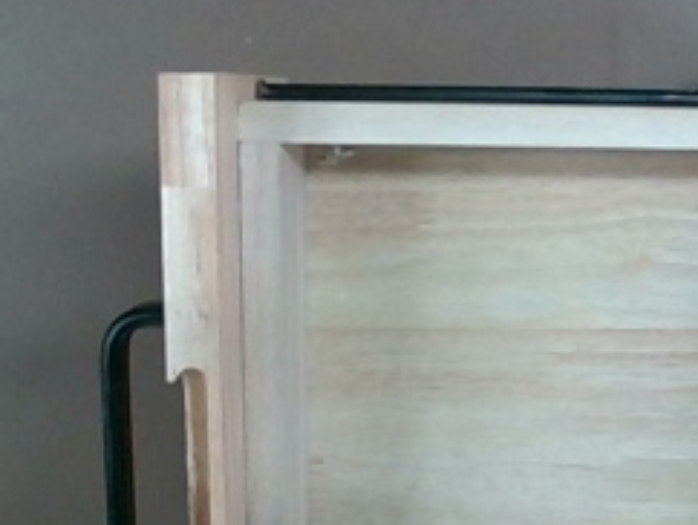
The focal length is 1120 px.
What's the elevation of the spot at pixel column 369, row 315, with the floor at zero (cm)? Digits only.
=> 21.7
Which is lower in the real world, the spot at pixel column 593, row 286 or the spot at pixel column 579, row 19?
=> spot at pixel column 579, row 19
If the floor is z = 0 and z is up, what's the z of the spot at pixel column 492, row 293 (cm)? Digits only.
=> 21.6
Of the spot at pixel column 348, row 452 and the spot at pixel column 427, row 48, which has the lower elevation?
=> spot at pixel column 427, row 48
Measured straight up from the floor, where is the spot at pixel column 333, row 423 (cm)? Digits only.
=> 21.6
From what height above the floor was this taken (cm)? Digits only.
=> 63.6
